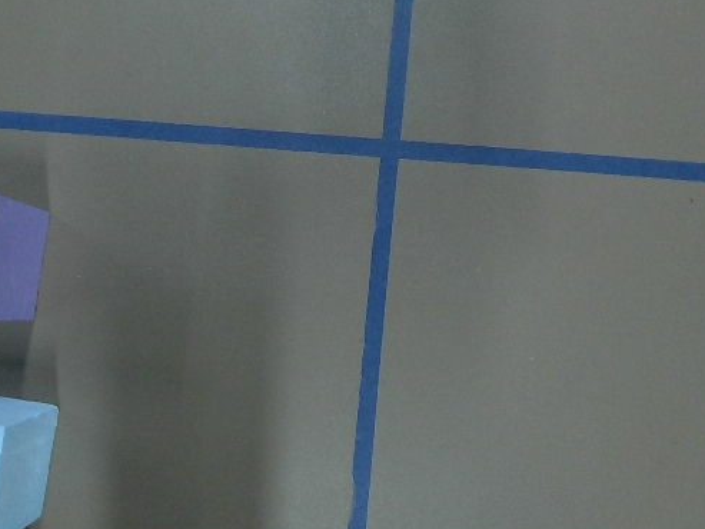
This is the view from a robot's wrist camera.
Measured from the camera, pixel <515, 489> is 35.5 centimetres away.
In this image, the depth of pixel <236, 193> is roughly 36.1 centimetres.
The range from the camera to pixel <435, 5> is 36.8 centimetres.
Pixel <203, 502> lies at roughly 35.2 centimetres from the camera.
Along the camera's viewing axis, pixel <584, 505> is 35.6 centimetres out.
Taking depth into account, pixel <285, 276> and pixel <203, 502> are 13.1 centimetres apart.
